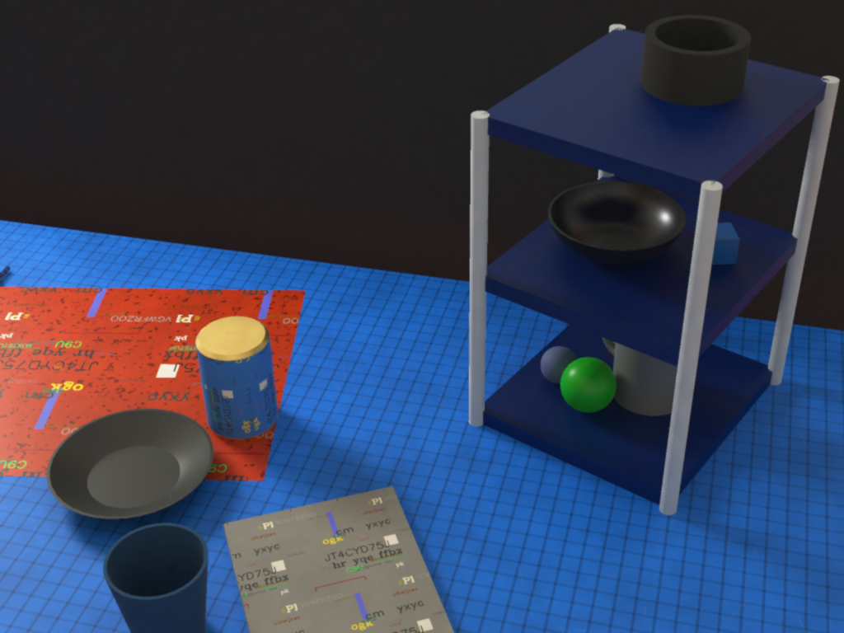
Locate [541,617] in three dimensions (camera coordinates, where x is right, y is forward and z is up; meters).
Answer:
(0.104, 1.070, -0.263)

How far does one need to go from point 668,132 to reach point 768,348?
1.396 feet

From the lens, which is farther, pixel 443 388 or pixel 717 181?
pixel 443 388

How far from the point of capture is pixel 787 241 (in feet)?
4.002

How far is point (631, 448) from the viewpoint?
122.3 cm

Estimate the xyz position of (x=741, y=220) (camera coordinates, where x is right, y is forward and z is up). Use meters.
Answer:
(0.327, 1.255, 0.098)

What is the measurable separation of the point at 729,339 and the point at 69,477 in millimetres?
734

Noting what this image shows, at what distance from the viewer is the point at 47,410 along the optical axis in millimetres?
1315

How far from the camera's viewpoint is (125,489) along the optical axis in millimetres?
1205

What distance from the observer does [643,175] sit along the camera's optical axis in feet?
3.314

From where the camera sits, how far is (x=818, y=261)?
58.35 inches

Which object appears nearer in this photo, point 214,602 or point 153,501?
point 214,602

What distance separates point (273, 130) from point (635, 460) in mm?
664

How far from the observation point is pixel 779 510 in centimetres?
117.3

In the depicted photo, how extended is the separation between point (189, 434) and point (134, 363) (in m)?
0.169

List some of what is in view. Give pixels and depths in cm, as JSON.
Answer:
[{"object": "plate", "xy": [129, 463], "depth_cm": 123.6}]

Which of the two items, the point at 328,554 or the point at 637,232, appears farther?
the point at 637,232

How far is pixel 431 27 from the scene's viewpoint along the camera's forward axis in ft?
4.724
